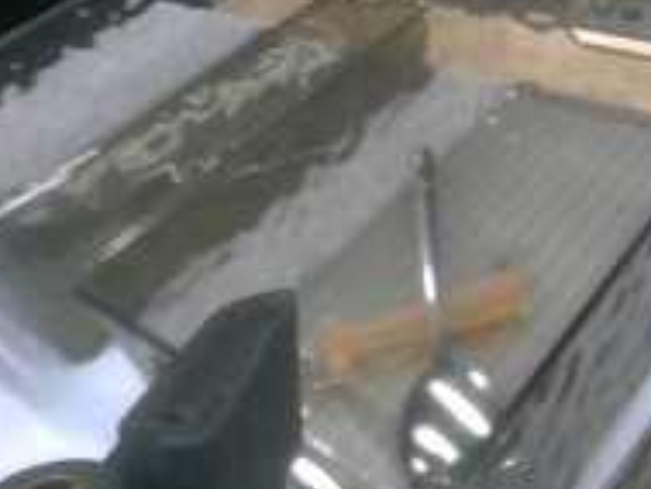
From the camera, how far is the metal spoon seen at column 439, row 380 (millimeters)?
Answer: ~272 mm.
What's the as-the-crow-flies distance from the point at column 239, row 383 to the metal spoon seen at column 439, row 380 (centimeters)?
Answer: ~20.6 cm.
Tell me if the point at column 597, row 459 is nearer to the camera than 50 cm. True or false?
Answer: True.
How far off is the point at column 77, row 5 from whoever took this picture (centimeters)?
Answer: ~44.6 cm.
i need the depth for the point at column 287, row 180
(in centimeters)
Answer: ~31.1 cm.
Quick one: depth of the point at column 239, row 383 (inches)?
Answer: ~3.0 in.
